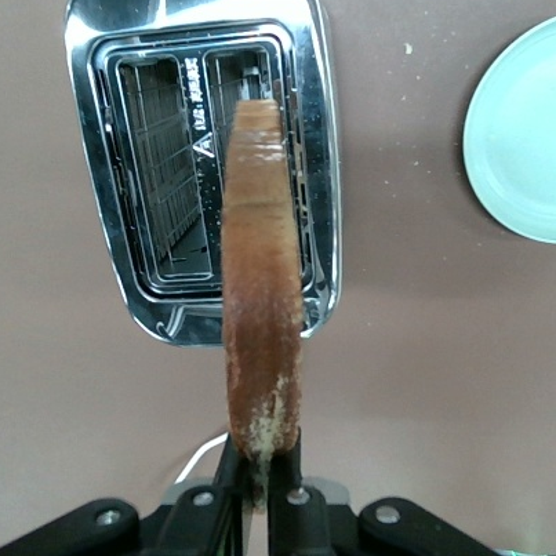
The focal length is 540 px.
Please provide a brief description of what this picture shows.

A black gripper holds a slice of bread with a brown crust above a shiny two-slot toaster, with part of a pale turquoise plate visible on the right.

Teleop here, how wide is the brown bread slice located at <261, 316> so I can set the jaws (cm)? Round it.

2

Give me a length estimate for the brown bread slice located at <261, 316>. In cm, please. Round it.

11

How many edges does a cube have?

Twelve edges

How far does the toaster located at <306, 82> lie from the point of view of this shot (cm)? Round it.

30

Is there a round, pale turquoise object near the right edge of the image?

Yes, a round, pale turquoise object is partly visible near the right edge.

